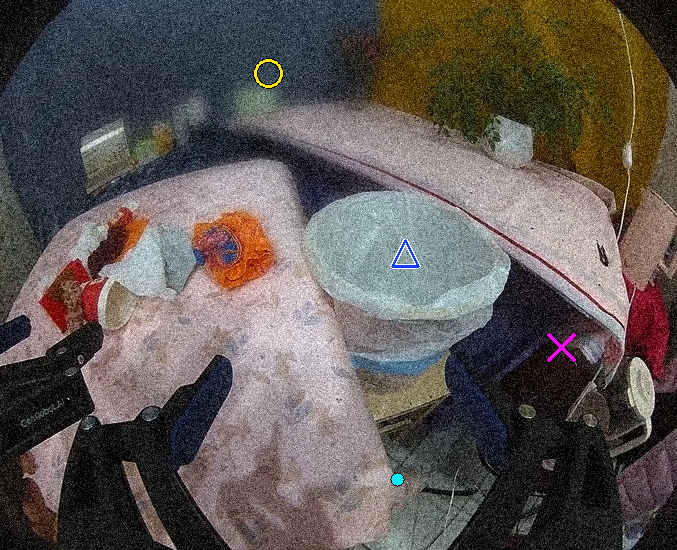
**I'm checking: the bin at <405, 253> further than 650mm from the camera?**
no

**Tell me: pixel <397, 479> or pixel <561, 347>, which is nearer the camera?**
pixel <397, 479>

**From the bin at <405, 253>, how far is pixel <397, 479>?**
366mm

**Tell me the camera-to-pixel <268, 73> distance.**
860mm

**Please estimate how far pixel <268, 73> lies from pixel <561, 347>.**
1486mm

